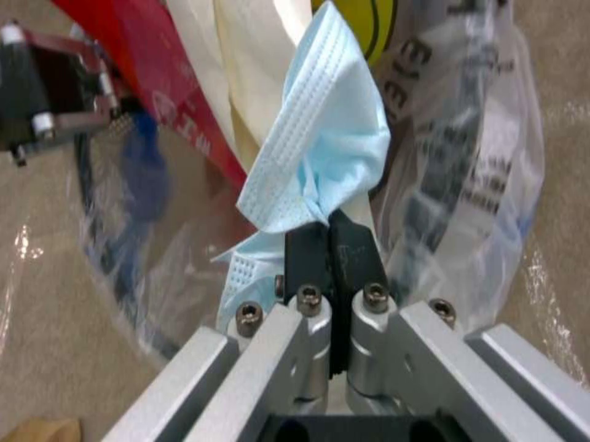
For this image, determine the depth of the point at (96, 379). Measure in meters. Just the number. 0.617
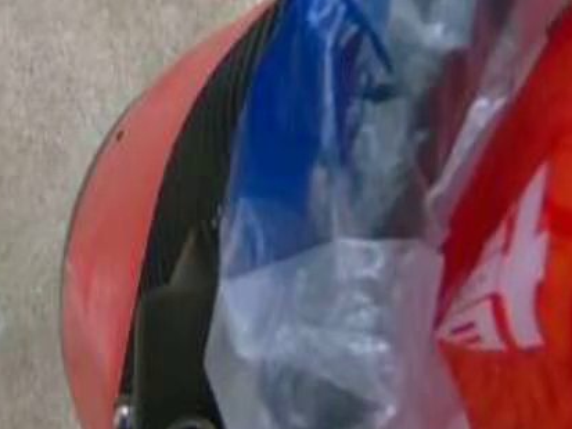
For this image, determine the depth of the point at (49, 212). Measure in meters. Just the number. 0.531
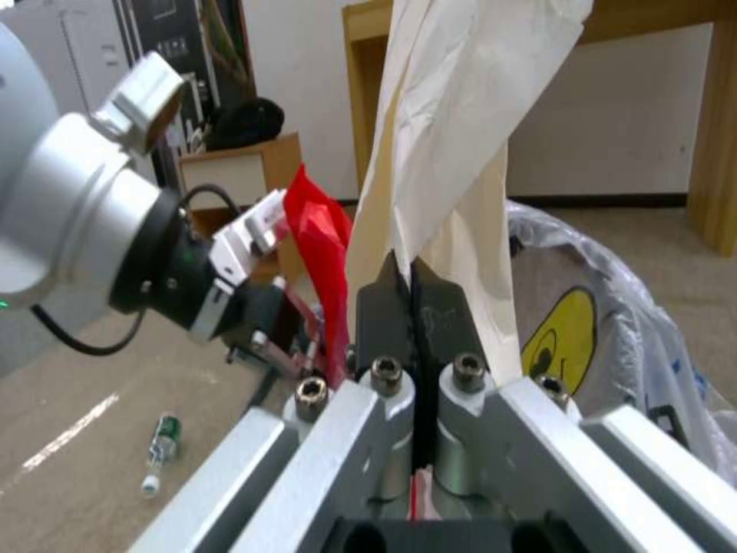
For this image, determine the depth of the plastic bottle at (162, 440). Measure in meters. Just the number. 0.810
